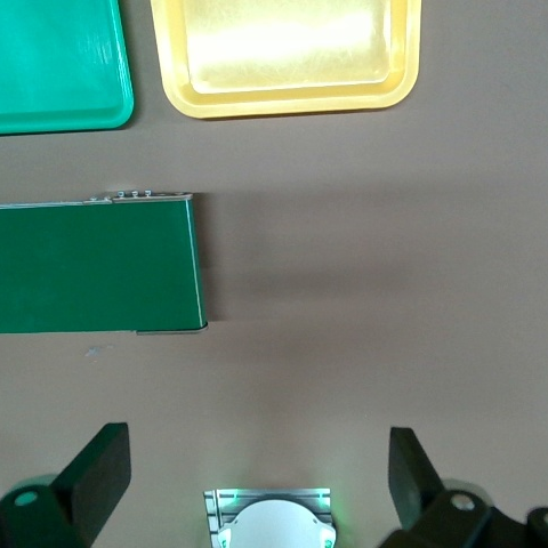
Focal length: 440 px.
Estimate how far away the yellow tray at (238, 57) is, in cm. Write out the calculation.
True span ≈ 26.5 cm
Edges: (160, 58), (418, 58)
Apparent span = 418 - 160 = 258 px
Depth = focal length * true span / apparent span = 440 * 26.5 / 258 = 45.2 cm
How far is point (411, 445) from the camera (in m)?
0.131
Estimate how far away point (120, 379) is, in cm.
62.3
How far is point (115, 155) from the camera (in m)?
0.513
